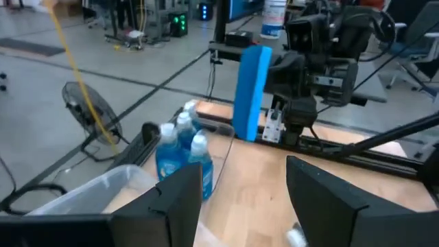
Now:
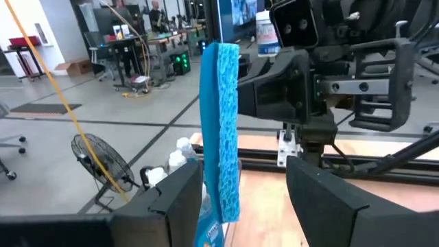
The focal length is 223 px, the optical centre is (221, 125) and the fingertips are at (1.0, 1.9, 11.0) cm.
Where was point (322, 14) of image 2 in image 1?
[318, 34]
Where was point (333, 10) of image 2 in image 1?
[324, 33]
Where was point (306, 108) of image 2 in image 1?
[298, 90]
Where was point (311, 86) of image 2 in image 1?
[303, 77]
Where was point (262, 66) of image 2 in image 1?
[276, 59]
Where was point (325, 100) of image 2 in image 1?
[310, 87]
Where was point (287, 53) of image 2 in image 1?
[293, 55]
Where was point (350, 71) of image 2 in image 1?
[326, 71]
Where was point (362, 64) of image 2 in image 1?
[334, 69]
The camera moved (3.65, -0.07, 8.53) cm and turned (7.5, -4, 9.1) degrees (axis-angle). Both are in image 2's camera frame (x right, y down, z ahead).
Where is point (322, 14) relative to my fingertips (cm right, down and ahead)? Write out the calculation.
Match in image 1: (318, 34)
Lens distortion: small
With the camera's turn undone = (318, 34) rotated by (-7.5, 4, -9.1) degrees = (319, 49)
Disparity in y = 49 - 14 = 35 px
Pixels from centre = 49 - 125 = -76 px
Depth = (focal length * move down - pixels from centre * move ahead) / disparity = (223 * (-0.07) - (-76) * 8.53) / 35 = (-15.61 - (-648.28)) / 35 = 632.67 / 35 = 18.1 cm
Right of the camera: about 8.4 cm
Down from the camera: about -9.2 cm
From the fingertips = (right, down, depth) - fingertips = (8.4, -9.2, 18.1) - (1.0, 1.9, 11.0) = (7.4, -11.1, 7.1) cm
Between the fingers? no
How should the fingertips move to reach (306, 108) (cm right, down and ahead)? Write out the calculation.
Match in image 1: (298, 90)
Lens distortion: small
With the camera's turn undone = (298, 90) rotated by (-7.5, 4, -9.1) degrees = (310, 106)
Disparity in x = 310 - 306 = 4 px, too small to triangulate
Depth: about 18.1 cm
Right of the camera = (x - centre x) * depth / focal length = (306 - 221) * 18.1 / 223 = 6.9 cm
Down from the camera = (y - centre y) * depth / focal length = (108 - 125) * 18.1 / 223 = -1.4 cm
From the fingertips = (right, down, depth) - fingertips = (6.9, -1.4, 18.1) - (1.0, 1.9, 11.0) = (5.9, -3.3, 7.1) cm
Between the fingers? no
